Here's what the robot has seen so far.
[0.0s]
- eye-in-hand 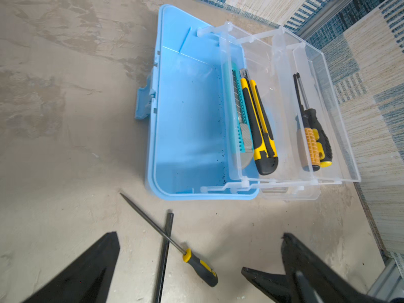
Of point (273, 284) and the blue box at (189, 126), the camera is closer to point (273, 284).
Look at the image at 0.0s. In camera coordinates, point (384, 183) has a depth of 50.4 centimetres.
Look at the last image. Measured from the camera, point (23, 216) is 17.5 centimetres away.
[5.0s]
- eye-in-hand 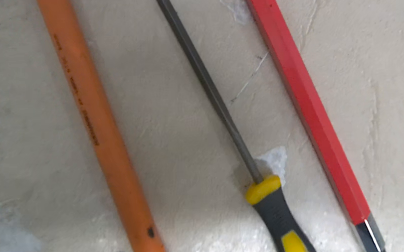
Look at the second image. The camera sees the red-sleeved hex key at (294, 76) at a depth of 14.0 centimetres.
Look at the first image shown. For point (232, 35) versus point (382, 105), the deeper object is point (382, 105).
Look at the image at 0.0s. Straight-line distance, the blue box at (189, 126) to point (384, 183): 60.3 centimetres.
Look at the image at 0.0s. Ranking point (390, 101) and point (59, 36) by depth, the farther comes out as point (390, 101).
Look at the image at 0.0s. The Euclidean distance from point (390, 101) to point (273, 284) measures 58.5 centimetres.
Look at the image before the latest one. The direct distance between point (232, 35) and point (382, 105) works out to 50.9 centimetres.
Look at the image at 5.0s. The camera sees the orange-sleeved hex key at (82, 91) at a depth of 13.9 centimetres.
